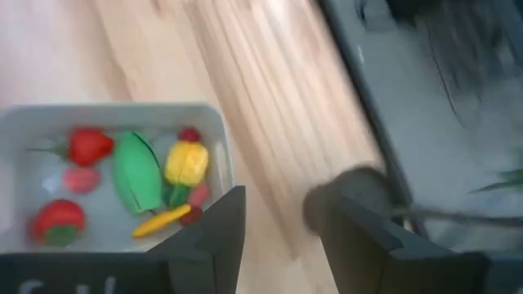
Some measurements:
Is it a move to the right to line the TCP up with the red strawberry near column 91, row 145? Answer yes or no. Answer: No.
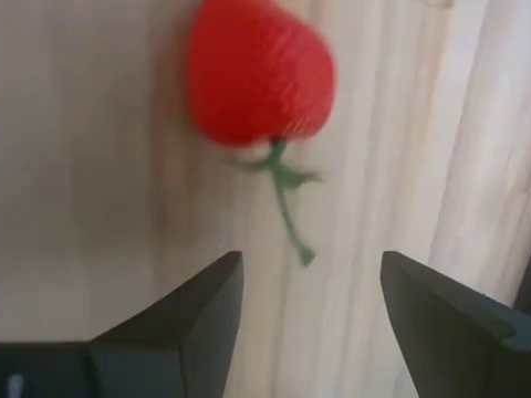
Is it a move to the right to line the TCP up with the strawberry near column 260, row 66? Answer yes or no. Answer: No.
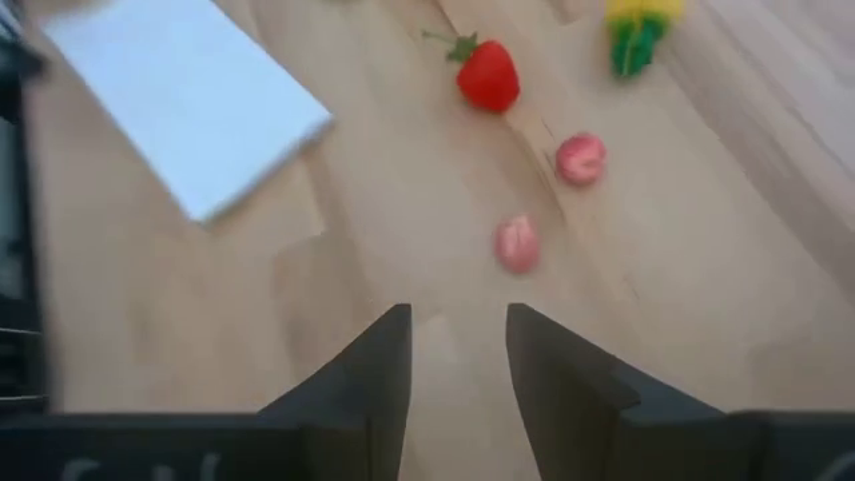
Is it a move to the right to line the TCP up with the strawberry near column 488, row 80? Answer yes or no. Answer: Yes.
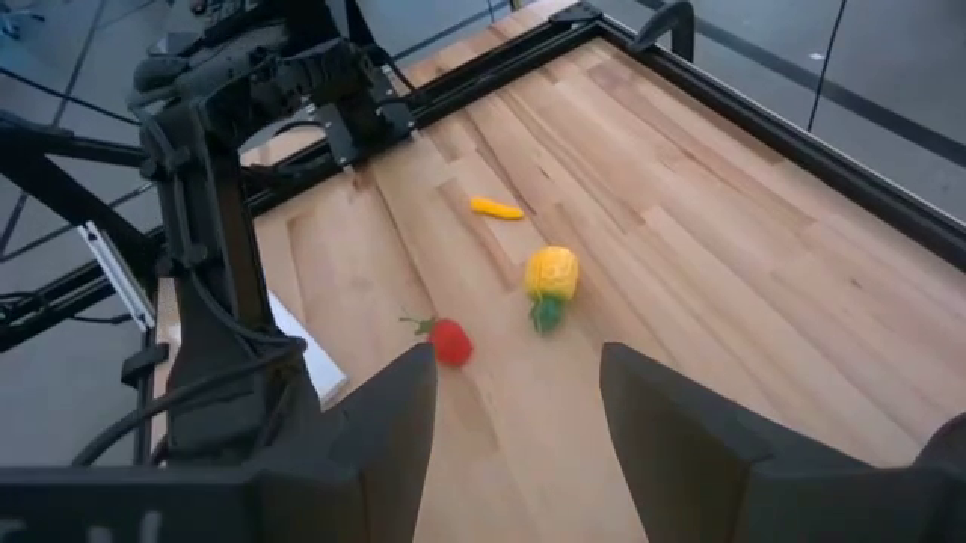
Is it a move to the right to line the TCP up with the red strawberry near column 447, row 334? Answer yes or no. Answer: No.
